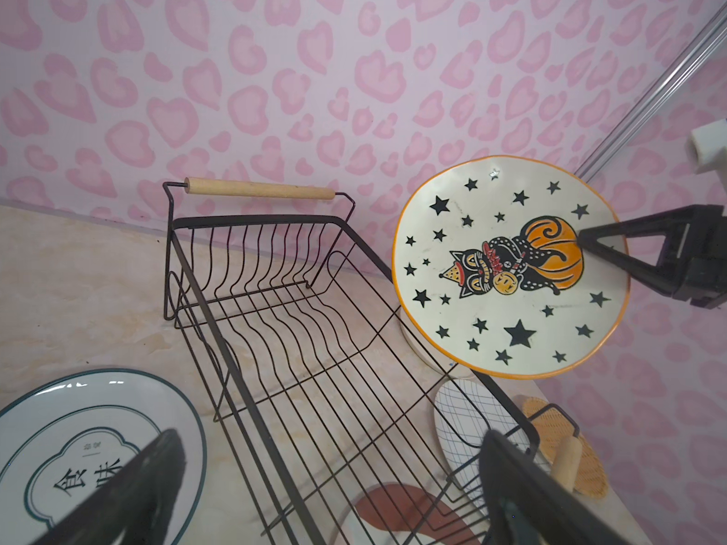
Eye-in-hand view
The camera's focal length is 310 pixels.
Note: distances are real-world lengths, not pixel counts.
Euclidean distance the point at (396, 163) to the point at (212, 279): 16.8 inches
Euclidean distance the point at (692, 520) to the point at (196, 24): 44.7 inches
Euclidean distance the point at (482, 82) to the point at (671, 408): 27.6 inches
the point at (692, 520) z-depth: 25.2 inches
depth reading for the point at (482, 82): 24.3 inches
